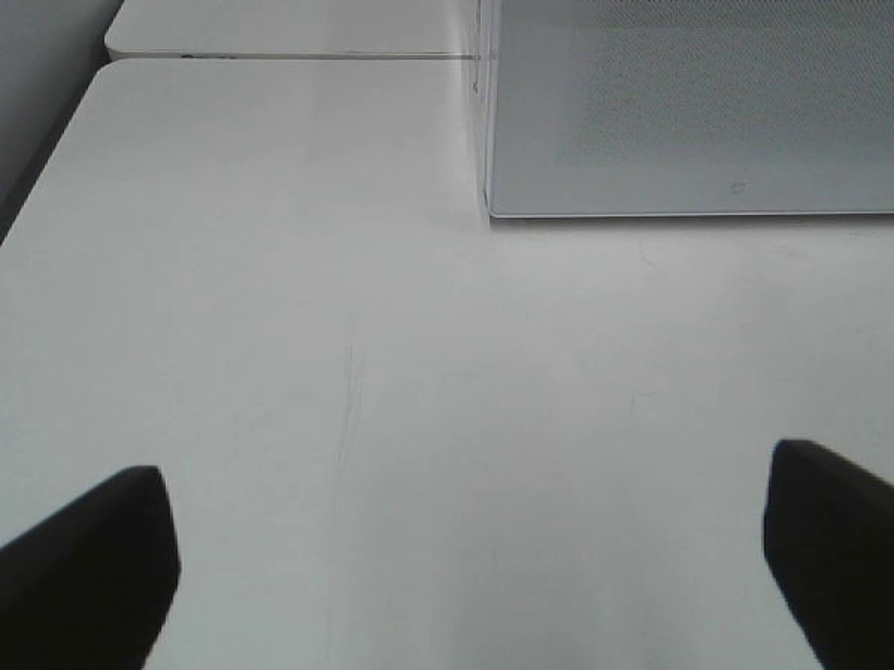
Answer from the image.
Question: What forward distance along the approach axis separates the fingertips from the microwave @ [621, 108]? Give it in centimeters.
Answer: 38.7 cm

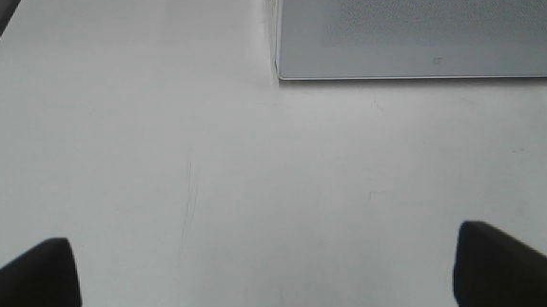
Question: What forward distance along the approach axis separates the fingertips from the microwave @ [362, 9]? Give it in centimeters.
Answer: 38.8 cm

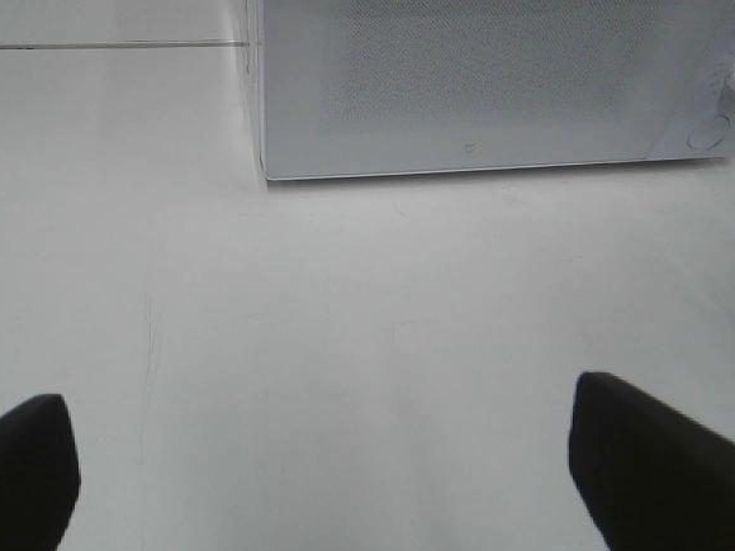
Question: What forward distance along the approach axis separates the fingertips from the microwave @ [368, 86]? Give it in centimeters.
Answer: 38.8 cm

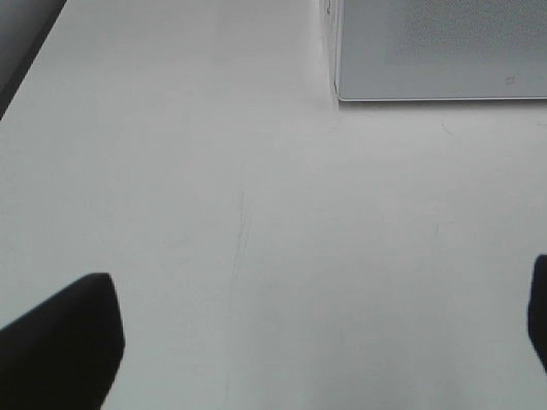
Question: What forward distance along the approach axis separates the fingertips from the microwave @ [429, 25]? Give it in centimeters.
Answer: 37.9 cm

